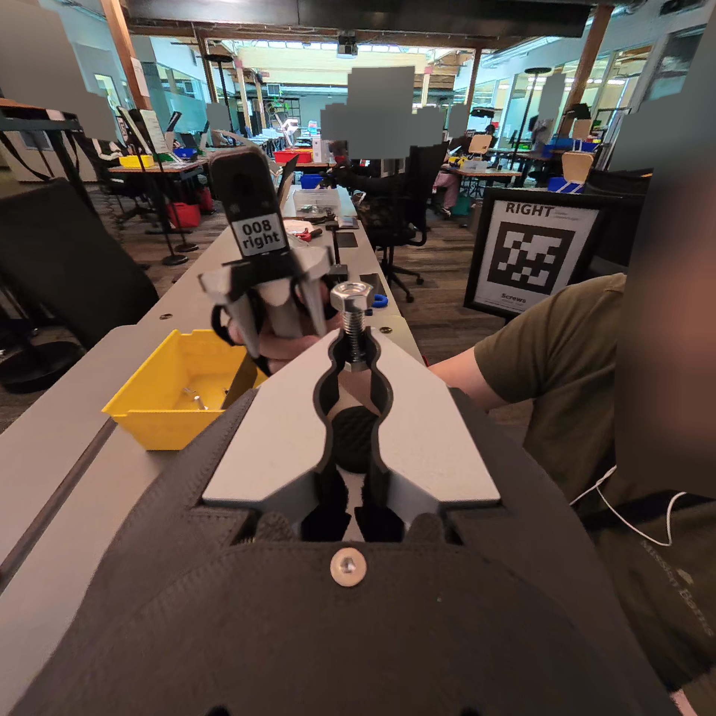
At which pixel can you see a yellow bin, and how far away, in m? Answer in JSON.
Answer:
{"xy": [162, 418], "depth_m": 0.415}

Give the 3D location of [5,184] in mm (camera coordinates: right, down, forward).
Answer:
(-5646, -2780, 4810)

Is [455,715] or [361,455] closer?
[455,715]

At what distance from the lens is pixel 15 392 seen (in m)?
1.563

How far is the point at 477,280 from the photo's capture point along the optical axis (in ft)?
2.647

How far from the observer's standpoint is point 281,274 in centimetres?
23.5

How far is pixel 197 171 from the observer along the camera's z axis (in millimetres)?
4097

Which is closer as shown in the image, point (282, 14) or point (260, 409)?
point (260, 409)

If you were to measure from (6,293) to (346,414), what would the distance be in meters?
2.552

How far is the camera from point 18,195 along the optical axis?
0.771 m

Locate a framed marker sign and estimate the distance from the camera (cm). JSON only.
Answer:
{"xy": [530, 251], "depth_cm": 69.5}

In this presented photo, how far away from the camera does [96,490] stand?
42.2 cm

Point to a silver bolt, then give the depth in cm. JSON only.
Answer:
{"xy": [353, 337], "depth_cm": 13.2}

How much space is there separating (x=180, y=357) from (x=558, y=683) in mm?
659

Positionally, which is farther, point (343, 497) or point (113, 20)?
point (113, 20)

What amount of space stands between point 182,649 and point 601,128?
744.7 centimetres

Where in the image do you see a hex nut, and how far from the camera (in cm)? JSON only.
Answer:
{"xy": [351, 296], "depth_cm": 12.4}

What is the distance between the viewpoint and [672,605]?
25.7 centimetres

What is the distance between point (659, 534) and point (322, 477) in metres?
0.378

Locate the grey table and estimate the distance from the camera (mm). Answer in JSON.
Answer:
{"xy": [58, 465], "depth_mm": 453}

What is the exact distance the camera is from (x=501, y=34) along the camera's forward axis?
4745mm

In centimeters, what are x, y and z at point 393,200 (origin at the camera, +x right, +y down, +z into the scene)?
(22.3, -98.2, 187.7)
